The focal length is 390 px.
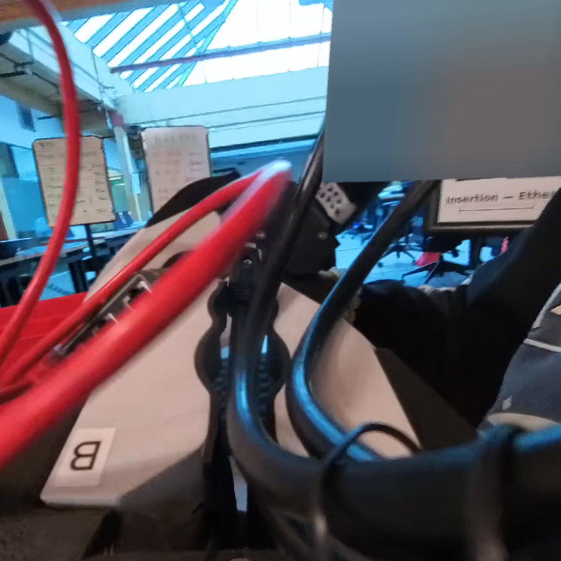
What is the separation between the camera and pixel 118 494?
0.058 meters

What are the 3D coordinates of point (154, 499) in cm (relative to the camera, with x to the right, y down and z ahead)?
(-2.1, 3.6, 6.0)

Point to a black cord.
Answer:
(302, 351)

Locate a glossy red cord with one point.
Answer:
[72,137]

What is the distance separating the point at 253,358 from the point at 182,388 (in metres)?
0.019

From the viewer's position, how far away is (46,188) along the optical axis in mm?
1441

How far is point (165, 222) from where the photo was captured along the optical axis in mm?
210

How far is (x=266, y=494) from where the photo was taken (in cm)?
6.1

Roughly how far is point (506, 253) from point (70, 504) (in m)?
0.415

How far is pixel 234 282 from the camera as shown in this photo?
12.4cm

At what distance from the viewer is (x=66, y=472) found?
6.1 cm

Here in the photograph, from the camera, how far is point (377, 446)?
0.230ft

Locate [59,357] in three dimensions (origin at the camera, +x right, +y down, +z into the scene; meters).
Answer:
(-0.093, 0.034, 0.155)

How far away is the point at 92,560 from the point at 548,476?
0.179ft

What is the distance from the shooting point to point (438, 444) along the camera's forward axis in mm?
71
